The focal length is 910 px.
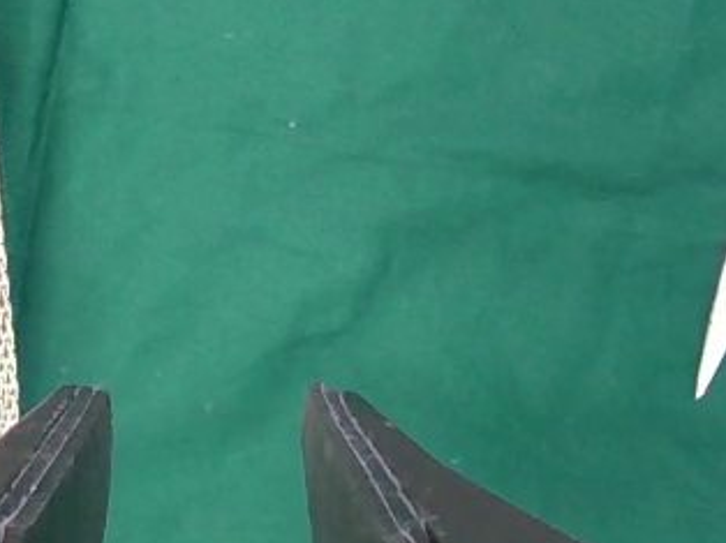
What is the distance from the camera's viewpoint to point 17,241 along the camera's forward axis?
13.30 inches

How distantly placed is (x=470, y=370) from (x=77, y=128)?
17.0 centimetres

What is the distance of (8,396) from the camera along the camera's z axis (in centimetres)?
32.4

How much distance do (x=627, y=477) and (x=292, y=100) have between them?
176mm

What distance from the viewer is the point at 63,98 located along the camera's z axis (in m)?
0.334

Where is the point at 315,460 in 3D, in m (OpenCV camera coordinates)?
(-0.007, 0.029, 0.140)

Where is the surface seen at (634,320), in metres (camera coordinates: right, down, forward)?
(0.091, 0.017, 0.329)

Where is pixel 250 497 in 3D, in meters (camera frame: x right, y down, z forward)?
(-0.042, 0.086, 0.341)

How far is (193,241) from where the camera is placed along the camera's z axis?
0.335 metres

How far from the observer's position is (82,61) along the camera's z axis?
0.332 metres

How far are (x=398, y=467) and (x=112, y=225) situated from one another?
0.835ft

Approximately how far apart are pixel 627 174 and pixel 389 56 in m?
0.090

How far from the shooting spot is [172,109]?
0.332 m

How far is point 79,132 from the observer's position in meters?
0.334

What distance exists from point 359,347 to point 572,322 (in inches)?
2.89

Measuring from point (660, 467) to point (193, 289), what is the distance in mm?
175

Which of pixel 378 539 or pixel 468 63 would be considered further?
pixel 468 63

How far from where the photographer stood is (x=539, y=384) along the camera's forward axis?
0.332m

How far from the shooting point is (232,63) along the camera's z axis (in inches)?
12.97

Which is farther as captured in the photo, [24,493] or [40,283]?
[40,283]

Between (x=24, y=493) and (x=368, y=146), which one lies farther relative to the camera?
(x=368, y=146)
